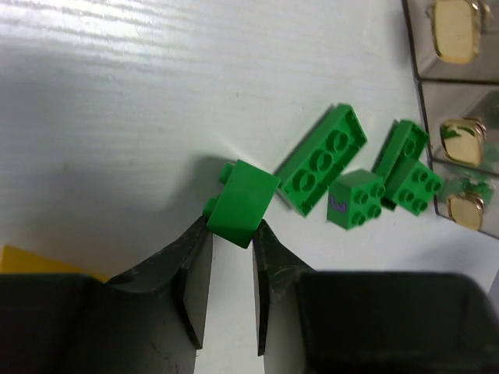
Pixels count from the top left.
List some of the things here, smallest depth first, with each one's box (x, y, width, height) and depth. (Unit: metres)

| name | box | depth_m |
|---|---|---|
| yellow object | [0, 245, 109, 37] | 0.117 |
| yellow object | [431, 0, 57, 64] | 0.163 |
| yellow object | [441, 118, 46, 49] | 0.207 |
| yellow object | [448, 193, 37, 38] | 0.250 |

